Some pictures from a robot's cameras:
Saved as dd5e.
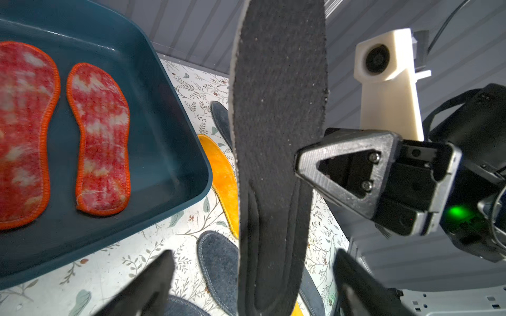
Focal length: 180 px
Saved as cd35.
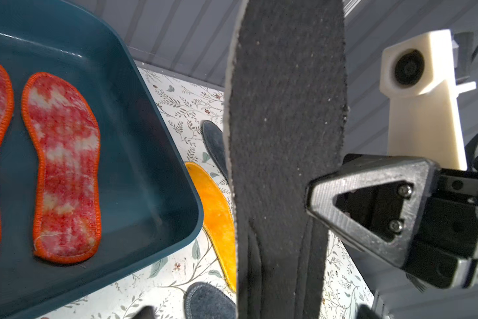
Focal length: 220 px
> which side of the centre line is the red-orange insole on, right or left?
left
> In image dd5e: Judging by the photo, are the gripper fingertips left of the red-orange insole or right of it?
right
